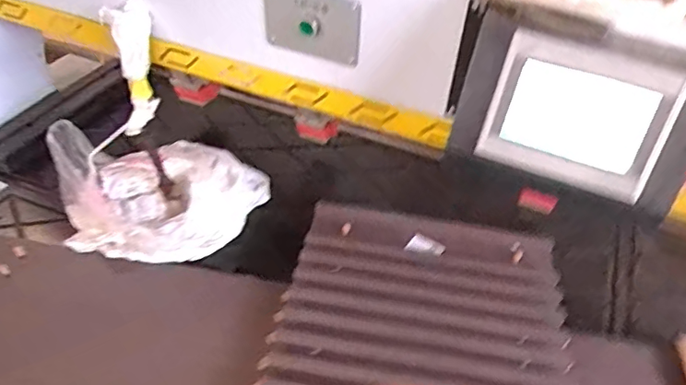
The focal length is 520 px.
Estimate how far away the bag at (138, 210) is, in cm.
95.3
